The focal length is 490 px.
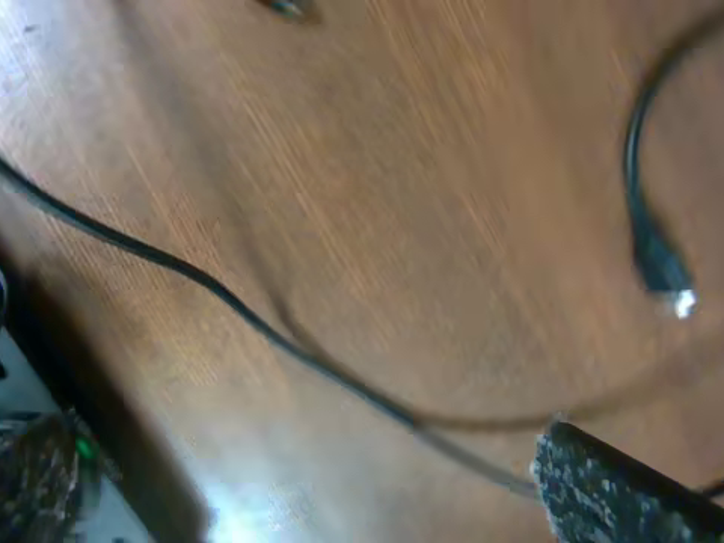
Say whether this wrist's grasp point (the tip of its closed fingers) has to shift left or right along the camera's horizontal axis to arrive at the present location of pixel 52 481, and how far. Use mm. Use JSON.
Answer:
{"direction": "left", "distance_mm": 45}

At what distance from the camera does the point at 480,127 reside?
248 mm

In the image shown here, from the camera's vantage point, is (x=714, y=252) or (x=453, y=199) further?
(x=714, y=252)

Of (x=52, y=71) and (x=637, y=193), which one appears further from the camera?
(x=637, y=193)

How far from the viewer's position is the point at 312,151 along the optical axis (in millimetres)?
239

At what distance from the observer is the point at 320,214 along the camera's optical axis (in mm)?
245

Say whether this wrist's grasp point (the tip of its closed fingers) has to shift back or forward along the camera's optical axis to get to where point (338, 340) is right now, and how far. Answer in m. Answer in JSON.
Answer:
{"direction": "forward", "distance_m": 0.161}

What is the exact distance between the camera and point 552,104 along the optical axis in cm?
25.0

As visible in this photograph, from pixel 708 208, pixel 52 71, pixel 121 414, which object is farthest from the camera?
pixel 708 208

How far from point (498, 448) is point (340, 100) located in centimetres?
20.3

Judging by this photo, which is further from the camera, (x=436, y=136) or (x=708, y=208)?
(x=708, y=208)

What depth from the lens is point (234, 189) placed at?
0.238m

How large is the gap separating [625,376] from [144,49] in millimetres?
299

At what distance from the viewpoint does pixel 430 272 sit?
0.256m

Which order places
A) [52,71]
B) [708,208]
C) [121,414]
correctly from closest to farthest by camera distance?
[52,71] → [121,414] → [708,208]

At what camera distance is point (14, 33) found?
214 millimetres

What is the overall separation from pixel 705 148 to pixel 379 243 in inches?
6.81

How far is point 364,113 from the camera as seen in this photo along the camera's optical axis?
0.240 m

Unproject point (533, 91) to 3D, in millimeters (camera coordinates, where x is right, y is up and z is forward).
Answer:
(83, 89, 248)

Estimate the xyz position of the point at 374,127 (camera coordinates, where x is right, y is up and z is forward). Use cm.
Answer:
(0.6, 7.0, 24.1)

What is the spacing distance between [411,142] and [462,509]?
0.203 metres

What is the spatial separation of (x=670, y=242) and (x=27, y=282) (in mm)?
332

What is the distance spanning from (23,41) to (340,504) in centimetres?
28.4

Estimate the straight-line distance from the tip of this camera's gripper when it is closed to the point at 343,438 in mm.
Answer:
179

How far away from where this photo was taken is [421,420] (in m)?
0.268

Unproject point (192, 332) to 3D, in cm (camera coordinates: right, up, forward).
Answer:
(-8.8, -3.2, 24.6)

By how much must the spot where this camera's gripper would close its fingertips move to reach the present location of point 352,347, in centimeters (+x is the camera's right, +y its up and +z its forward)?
(0.4, -0.6, 16.2)
